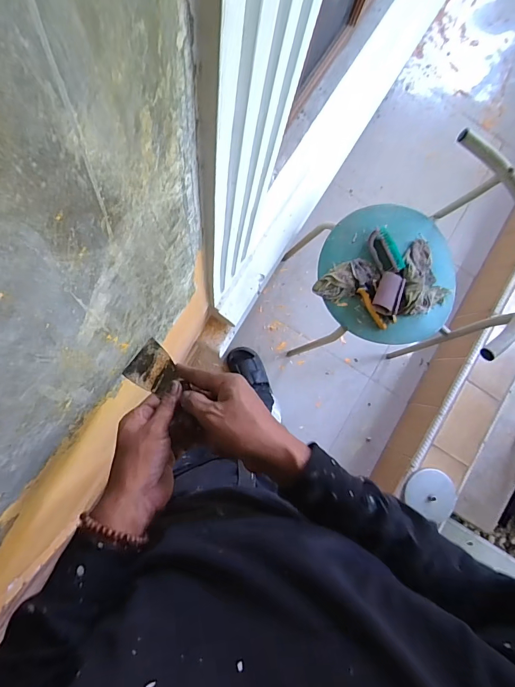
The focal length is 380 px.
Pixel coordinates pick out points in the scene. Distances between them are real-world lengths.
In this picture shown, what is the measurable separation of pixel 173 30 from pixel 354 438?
136.9 cm

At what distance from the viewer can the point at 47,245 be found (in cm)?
18.9

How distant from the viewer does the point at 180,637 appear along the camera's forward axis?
243 millimetres

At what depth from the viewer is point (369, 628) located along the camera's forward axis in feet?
0.72

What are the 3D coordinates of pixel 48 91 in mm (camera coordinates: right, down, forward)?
(-74, -90, 136)

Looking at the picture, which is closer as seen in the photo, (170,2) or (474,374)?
(170,2)

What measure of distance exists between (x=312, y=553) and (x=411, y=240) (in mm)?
934

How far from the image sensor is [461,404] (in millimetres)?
1239

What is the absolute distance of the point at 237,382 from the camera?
393 millimetres

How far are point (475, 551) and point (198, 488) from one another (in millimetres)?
1394

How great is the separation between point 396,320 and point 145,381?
2.378 ft

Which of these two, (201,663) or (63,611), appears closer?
(201,663)

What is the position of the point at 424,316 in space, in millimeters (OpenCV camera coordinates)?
(443, -71, 1013)

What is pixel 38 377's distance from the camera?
269 millimetres

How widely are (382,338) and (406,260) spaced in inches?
8.50

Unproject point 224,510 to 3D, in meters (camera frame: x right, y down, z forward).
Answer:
(-0.032, 0.163, 0.374)

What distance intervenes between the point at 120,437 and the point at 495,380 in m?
1.25

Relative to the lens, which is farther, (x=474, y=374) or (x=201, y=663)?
(x=474, y=374)

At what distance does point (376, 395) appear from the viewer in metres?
1.42

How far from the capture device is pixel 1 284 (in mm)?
174

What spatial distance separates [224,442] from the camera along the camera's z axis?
0.36 meters

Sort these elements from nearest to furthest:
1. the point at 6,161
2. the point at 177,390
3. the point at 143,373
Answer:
the point at 6,161, the point at 177,390, the point at 143,373

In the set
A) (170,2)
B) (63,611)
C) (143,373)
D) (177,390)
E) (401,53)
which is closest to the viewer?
(170,2)
